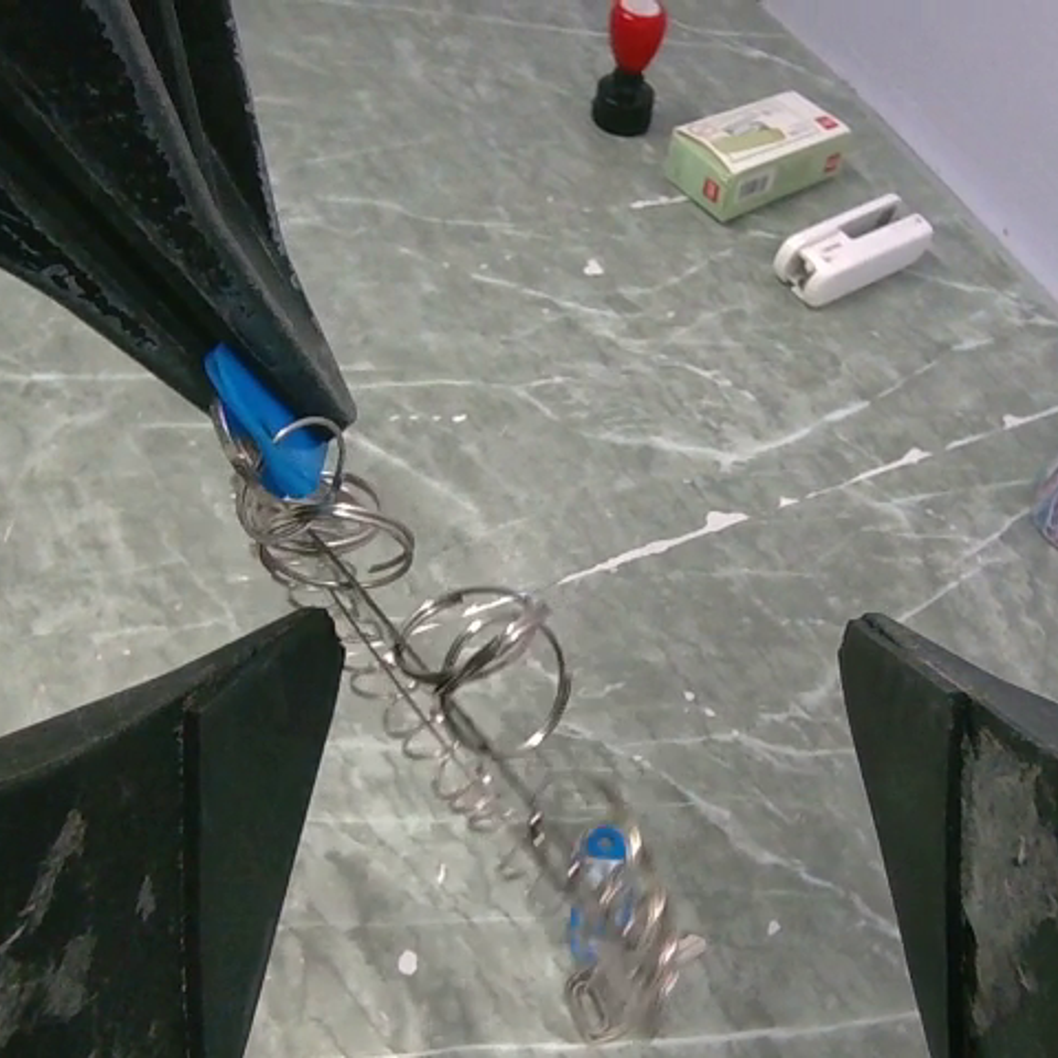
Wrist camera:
Operator: The blue tag at [256, 413] and the white stapler: which is further from the camera? Use a full sentence.
Robot: Comparing how far the blue tag at [256, 413] and the white stapler are from the camera, the farther is the white stapler.
Operator: I'm about to grab the white stapler. How wide is it? Use a full sentence.
Robot: The breadth of the white stapler is about 0.044m.
